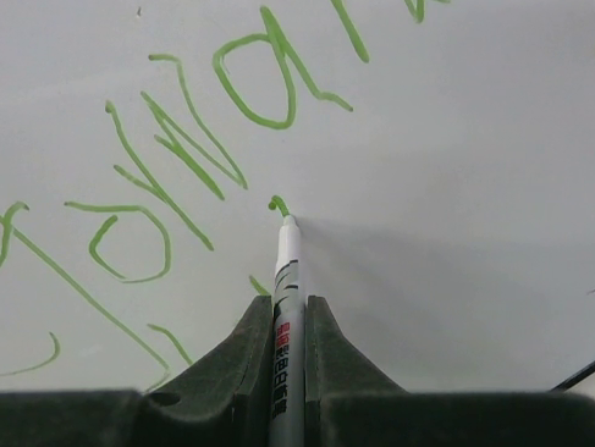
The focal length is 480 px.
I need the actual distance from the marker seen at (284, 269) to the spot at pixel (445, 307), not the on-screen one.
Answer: 9.9 centimeters
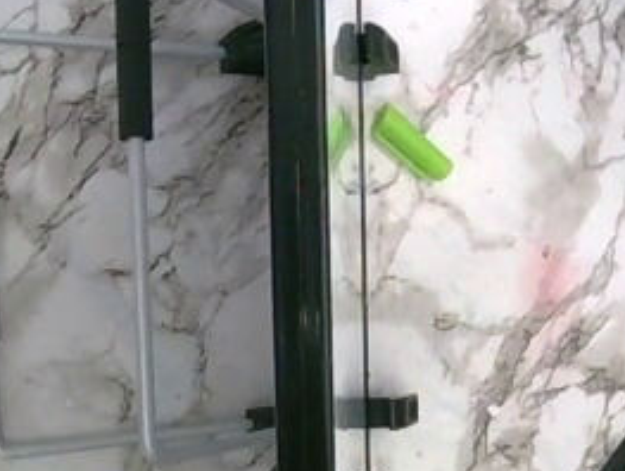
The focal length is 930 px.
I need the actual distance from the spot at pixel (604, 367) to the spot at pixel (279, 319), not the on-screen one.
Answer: 41.4 centimeters
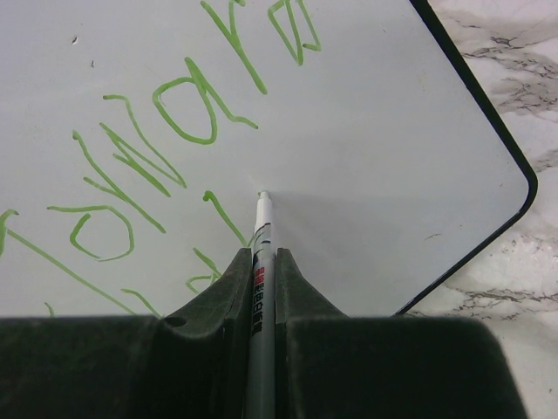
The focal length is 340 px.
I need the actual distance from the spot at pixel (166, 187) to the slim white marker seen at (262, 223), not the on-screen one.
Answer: 5.9 centimeters
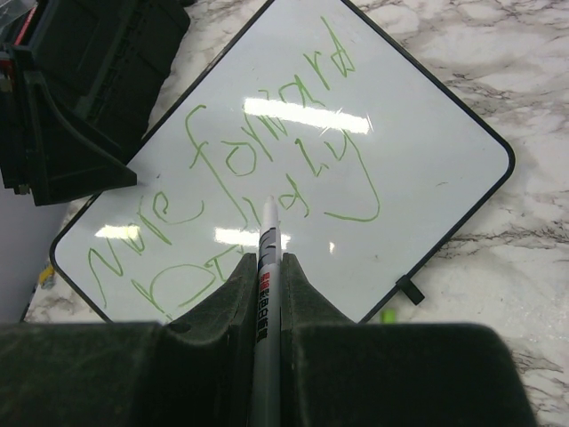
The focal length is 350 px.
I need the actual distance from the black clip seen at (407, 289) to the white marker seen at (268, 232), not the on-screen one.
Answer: 23.6 centimeters
